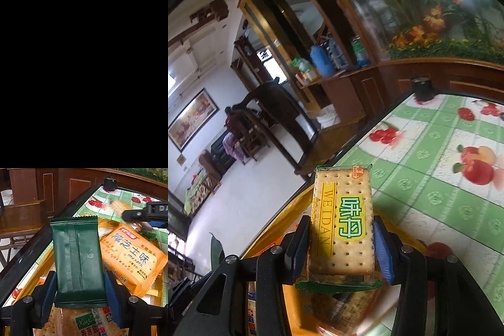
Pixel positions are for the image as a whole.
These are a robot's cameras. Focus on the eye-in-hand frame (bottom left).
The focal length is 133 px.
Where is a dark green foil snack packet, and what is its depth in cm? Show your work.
Pixel: (77, 258)
Opposite edges: (55, 264), (102, 261)
Size in pixels = √((102 - 55)² + (264 - 261)²) = 47 px
Actual size ≈ 4.3 cm
Depth = focal length × actual size / size in pixels = 133 × 4.3 / 47 = 12.2 cm
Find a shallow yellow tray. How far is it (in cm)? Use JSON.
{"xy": [152, 292], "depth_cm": 17.1}
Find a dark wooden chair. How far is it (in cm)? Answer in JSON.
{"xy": [1, 210], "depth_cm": 90.7}
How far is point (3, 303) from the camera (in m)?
0.164
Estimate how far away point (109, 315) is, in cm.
11.9
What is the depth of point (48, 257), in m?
0.198
